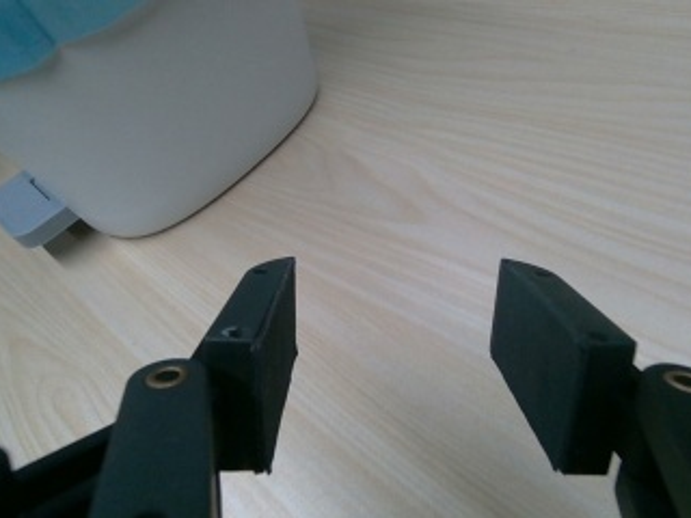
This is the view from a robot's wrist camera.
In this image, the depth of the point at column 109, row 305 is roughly 243 mm.
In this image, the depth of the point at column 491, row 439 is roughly 158 mm.
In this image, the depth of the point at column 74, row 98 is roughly 193 mm.
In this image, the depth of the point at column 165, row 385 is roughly 66 mm.
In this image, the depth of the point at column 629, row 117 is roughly 229 mm.
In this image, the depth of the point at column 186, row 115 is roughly 227 mm.
